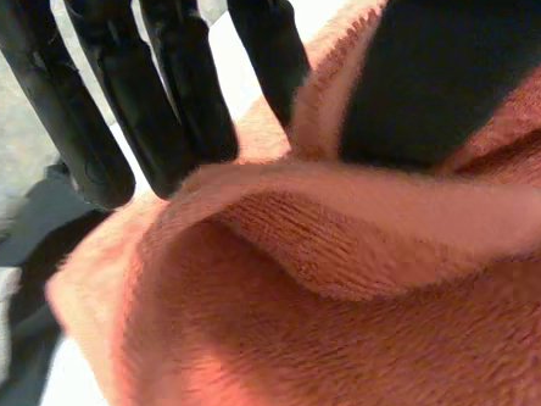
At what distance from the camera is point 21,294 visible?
0.252 meters

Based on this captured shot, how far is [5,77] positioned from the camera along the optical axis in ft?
1.799

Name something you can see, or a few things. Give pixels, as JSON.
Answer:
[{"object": "towel", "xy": [338, 374]}]

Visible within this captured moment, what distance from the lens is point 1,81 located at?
21.57 inches

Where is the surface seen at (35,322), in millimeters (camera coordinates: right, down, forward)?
(-129, 66, 254)

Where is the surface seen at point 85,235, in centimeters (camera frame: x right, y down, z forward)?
(-10.6, 1.9, 26.7)

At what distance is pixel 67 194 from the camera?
1.007ft

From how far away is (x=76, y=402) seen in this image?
0.701 ft

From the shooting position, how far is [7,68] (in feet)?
1.797

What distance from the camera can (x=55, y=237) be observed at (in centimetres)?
26.4

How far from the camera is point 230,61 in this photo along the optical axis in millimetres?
443
